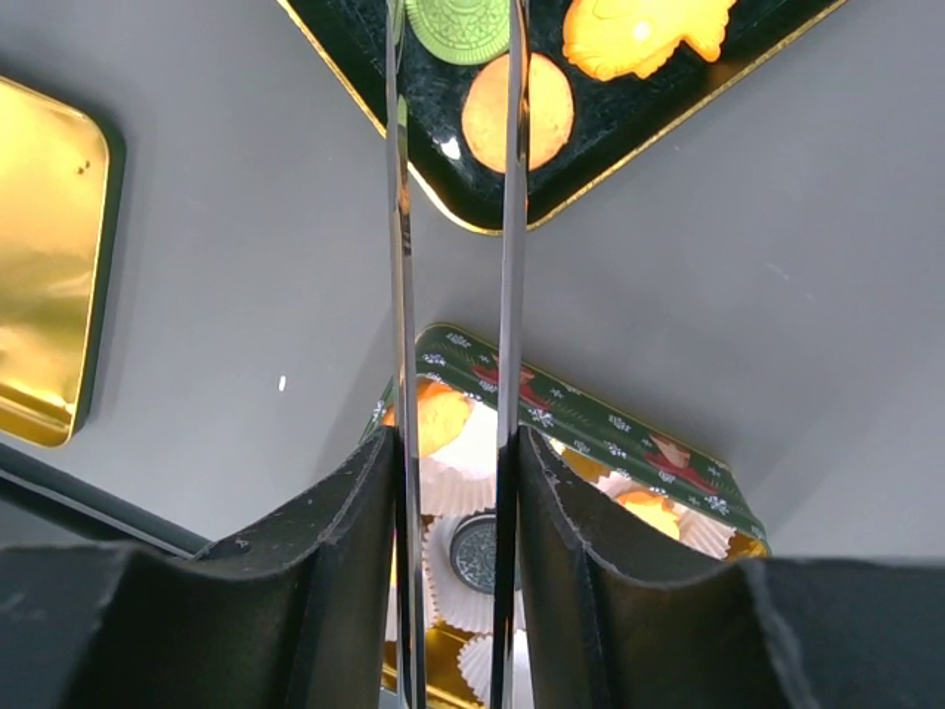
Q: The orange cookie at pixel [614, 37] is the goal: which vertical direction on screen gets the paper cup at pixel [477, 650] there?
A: up
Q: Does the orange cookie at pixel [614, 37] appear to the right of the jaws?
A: Yep.
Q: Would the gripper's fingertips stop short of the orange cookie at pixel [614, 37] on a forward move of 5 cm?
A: Yep.
